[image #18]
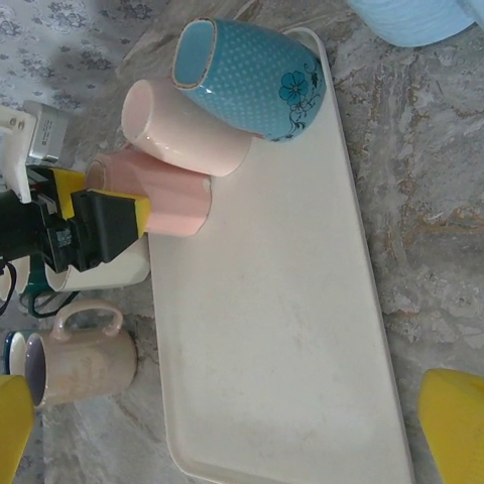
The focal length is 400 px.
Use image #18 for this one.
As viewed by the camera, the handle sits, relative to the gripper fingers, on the left.
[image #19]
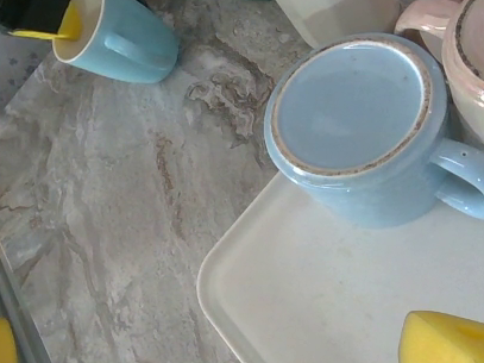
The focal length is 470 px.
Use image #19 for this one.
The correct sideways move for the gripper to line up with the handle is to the right.
